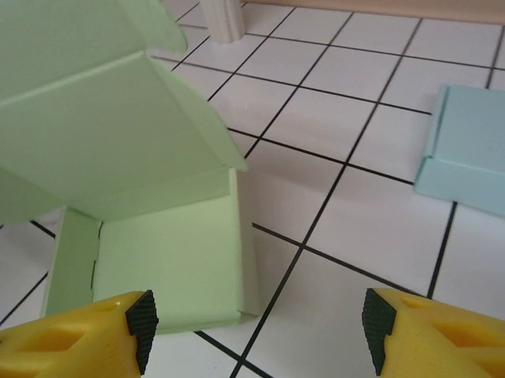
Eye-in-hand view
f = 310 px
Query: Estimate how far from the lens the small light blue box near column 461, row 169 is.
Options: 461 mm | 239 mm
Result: 239 mm
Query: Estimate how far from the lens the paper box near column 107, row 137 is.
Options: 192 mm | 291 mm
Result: 192 mm
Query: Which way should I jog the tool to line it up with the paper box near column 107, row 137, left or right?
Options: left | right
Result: left
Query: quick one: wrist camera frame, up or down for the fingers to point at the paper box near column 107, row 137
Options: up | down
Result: up
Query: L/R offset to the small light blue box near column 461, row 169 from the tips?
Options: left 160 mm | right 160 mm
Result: right 160 mm
